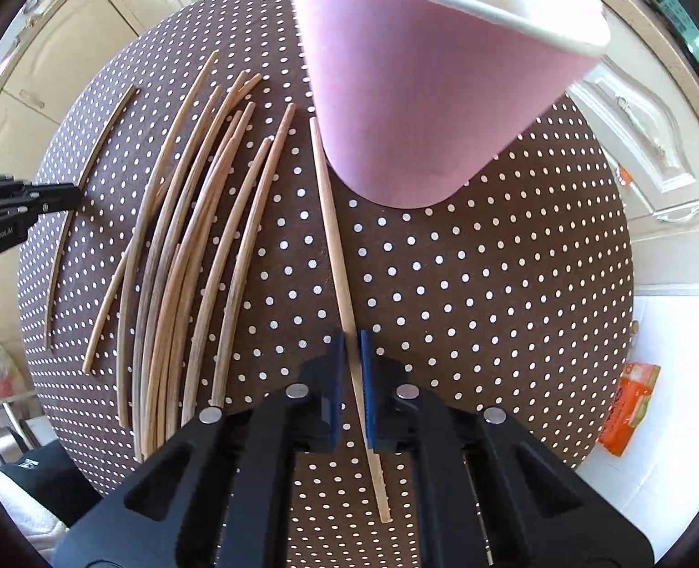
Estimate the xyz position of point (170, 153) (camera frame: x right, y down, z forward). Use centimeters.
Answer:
(-9.5, -6.7, 11.4)

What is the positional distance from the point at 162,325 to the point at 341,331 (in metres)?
0.084

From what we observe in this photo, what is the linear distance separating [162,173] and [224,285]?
71 mm

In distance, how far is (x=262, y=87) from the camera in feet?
0.370

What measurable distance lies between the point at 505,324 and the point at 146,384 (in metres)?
0.180

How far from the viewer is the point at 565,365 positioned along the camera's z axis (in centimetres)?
11.2

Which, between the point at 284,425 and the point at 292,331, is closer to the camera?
the point at 284,425

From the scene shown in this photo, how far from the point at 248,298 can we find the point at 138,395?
0.094m

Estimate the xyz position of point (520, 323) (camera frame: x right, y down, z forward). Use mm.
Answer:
(79, 19, 112)

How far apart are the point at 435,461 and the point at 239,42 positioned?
0.697ft

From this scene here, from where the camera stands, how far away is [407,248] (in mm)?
113

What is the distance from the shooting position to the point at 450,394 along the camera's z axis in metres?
0.113

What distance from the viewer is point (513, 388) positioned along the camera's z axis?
0.112 meters

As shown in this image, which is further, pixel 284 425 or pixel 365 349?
pixel 365 349

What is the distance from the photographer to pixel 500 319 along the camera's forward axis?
0.368 ft

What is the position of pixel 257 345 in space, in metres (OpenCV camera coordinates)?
(-0.039, 0.026, 0.114)

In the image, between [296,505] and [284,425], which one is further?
[296,505]

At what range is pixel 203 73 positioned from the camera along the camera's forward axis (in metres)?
0.111

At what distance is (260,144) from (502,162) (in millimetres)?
116

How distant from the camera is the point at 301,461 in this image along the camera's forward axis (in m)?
0.114

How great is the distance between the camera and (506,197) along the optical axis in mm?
112
